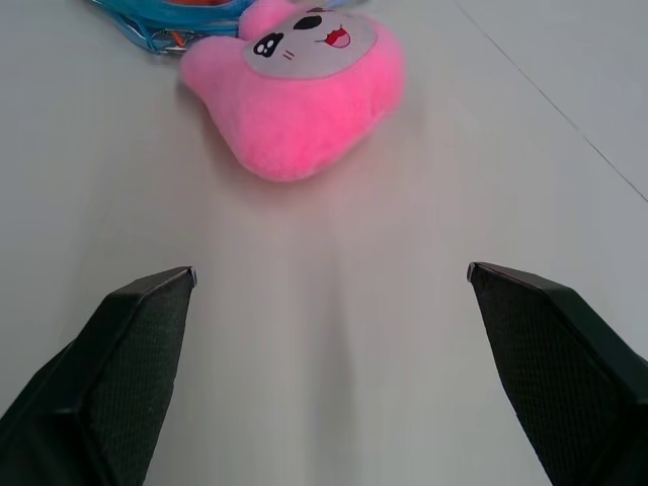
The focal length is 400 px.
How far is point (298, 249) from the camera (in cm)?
19.3
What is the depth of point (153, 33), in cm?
21.4
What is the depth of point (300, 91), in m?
0.162
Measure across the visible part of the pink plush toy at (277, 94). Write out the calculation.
Physical size ≈ 8.8 cm
Edge pixels: (222, 133), (377, 24)
Apparent size = √((377 − 222)² + (133 − 24)²) = 189 px
